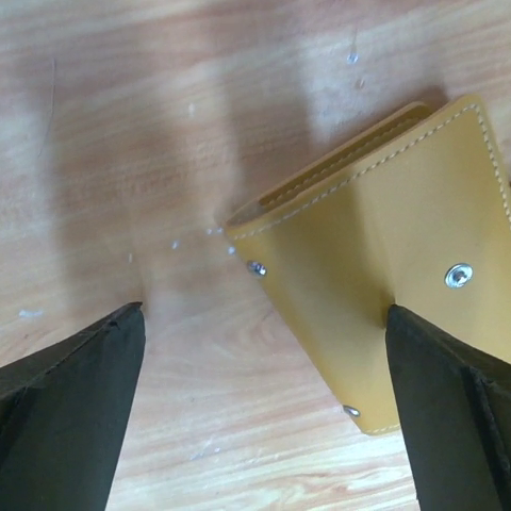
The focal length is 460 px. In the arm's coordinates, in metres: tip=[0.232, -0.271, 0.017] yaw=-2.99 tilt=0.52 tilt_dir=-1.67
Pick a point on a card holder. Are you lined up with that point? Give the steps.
Card holder: at (390, 228)
Spot straight below the gripper: (259, 300)
Offset right in the picture ≈ 0.037 m
Offset up in the picture ≈ 0.030 m
Picture right, in the arm's axes = (cos(yaw), sin(yaw)) = (cos(-2.99), sin(-2.99)) = (-0.989, -0.151)
Picture up, in the arm's axes = (-sin(yaw), cos(yaw)) = (0.151, -0.989)
Move = offset right × picture right + offset up × picture up = 0.037 × (-0.989, -0.151) + 0.030 × (0.151, -0.989) = (-0.032, -0.035) m
New position = tip + move = (0.232, -0.271) + (-0.032, -0.035) = (0.200, -0.306) m
Length of the move = √((-0.032)² + (-0.035)²) = 0.047 m
Lined up (within 0.02 m)? 0.047 ≥ 0.02, so no
